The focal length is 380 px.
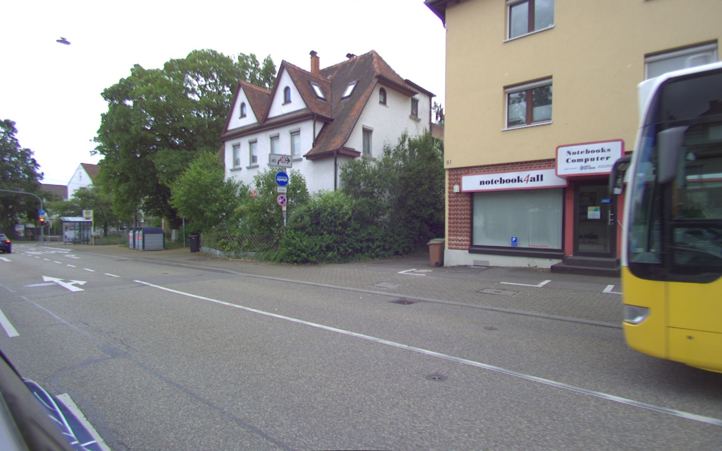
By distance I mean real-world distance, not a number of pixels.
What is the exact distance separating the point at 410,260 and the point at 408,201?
2945 mm

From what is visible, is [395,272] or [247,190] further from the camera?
[247,190]

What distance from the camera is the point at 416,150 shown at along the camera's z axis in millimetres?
18565

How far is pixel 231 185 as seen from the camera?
65.1 feet

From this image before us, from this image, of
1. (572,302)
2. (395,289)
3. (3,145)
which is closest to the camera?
(572,302)

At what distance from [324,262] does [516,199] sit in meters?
7.33

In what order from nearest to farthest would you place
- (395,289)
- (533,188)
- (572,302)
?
(572,302) < (395,289) < (533,188)

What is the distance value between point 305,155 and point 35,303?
40.3 feet

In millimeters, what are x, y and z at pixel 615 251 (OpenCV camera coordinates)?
(8706, 895, 12558)

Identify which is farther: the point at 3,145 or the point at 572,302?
the point at 3,145

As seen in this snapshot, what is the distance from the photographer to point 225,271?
47.0 feet

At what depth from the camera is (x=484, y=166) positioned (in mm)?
12572

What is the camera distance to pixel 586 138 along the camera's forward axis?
34.9 feet

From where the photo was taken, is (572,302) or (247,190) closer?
(572,302)

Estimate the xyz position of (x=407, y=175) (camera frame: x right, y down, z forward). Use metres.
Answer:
(2.69, -2.48, 19.55)

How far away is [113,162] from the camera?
102 feet

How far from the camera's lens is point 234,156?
2298 cm

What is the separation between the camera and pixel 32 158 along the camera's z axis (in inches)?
2207

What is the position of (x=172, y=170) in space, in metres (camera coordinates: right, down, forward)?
(-12.19, -3.50, 25.02)

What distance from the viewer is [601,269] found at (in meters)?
9.95

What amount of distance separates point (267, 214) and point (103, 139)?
19680 mm

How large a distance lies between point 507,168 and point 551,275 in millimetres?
3563

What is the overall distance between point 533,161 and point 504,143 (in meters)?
1.13
